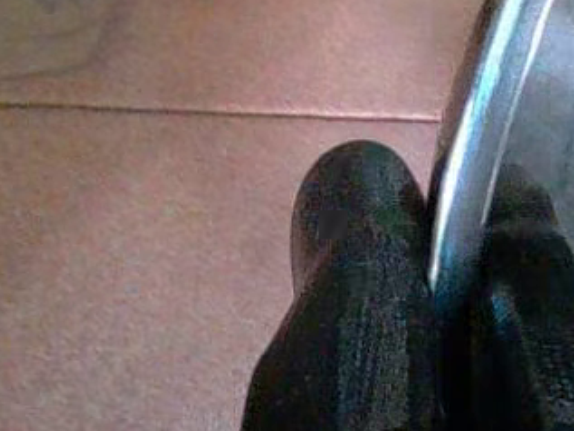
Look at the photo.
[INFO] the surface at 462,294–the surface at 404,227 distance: 0.9cm
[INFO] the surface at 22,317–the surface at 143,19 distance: 10.0cm
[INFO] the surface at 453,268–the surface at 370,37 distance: 17.3cm
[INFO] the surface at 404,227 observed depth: 7.2cm
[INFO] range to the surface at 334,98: 20.9cm
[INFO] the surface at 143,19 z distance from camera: 21.6cm
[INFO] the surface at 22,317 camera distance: 15.5cm
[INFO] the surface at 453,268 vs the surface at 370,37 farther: The surface at 370,37
